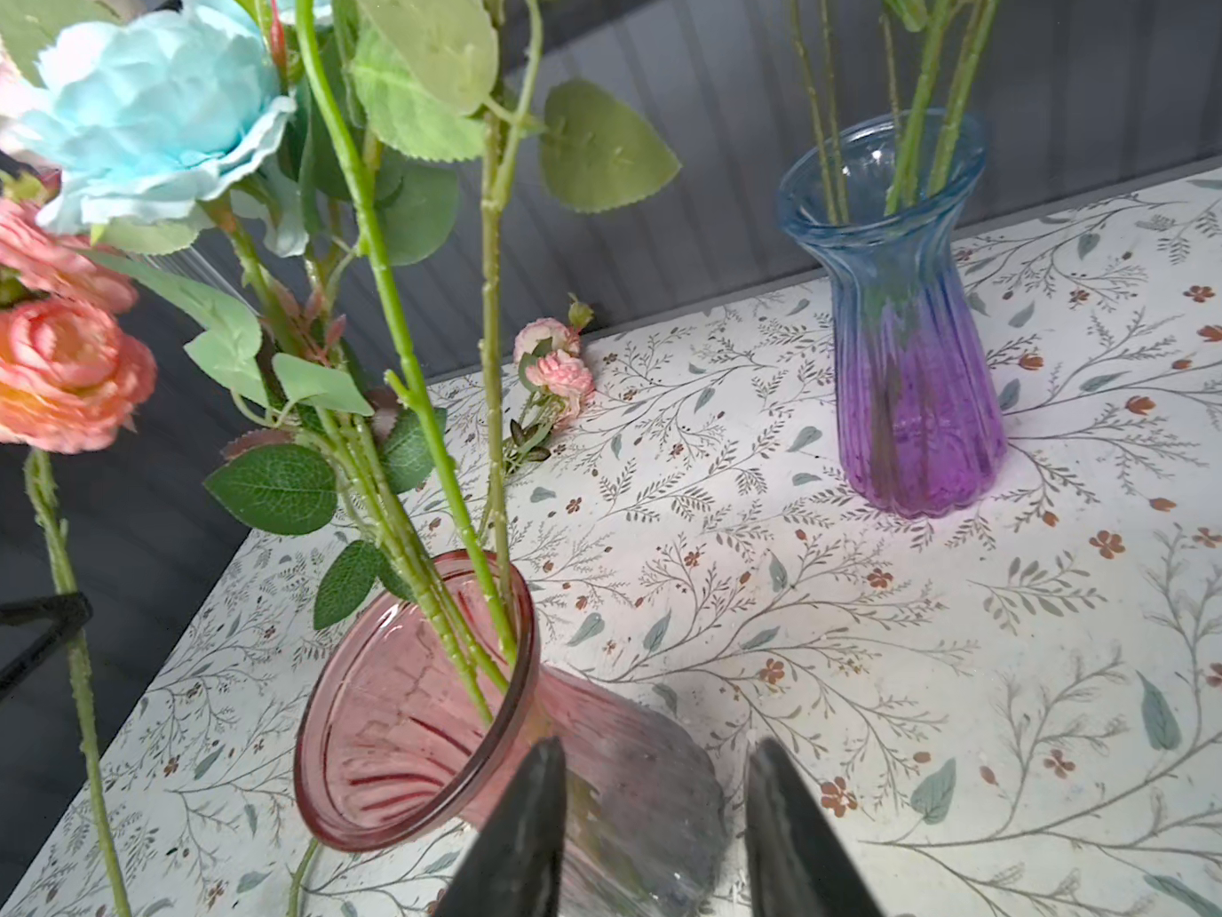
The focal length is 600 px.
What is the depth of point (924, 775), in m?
0.316
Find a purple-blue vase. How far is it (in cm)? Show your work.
Pixel: (915, 394)
Opposite edges: (877, 119), (904, 515)
Span in pixels = √((904 − 877)² + (515 − 119)²) = 397 px
Real span ≈ 22.4 cm
Distance = focal length × real span ÷ span in pixels = 600 × 22.4 ÷ 397 = 33.9 cm
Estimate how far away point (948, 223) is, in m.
0.275
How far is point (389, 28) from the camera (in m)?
0.131
